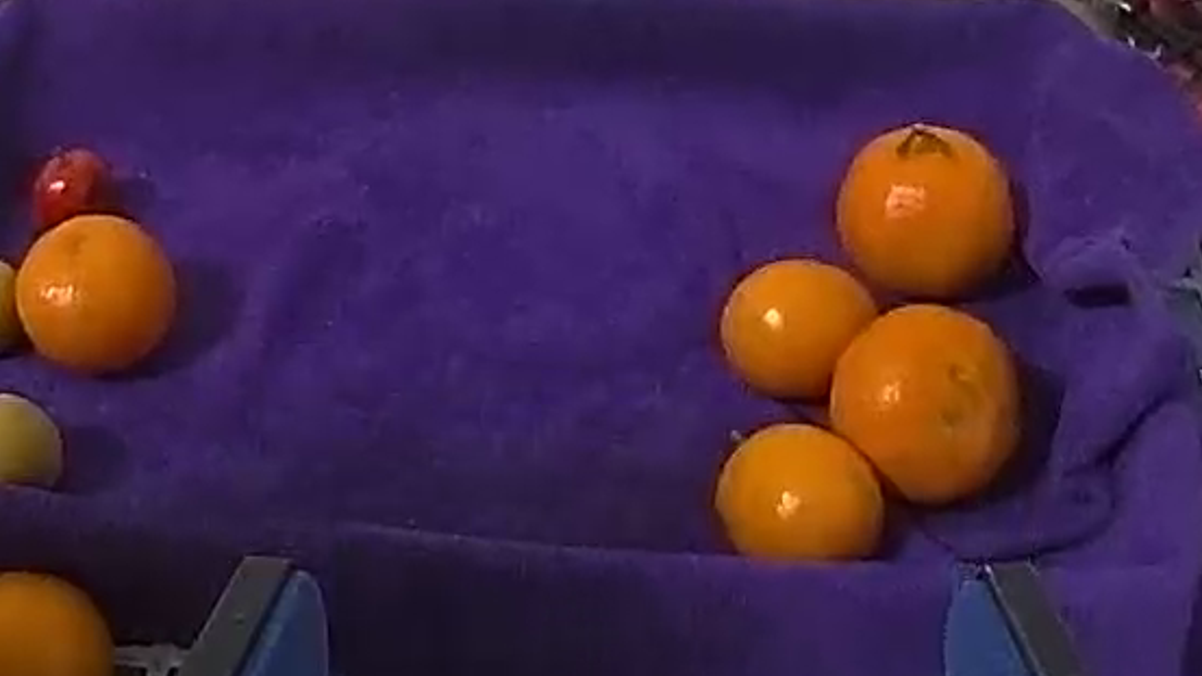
which nearer the purple towel near <459, 227> vs the round orange near <918, 394>	the round orange
the large orange near <96, 285> distance from the round orange near <918, 394>	194 millimetres
width of the round orange near <918, 394> in scene	41 millimetres
distance from camera to the large orange near <96, 285>	309 millimetres
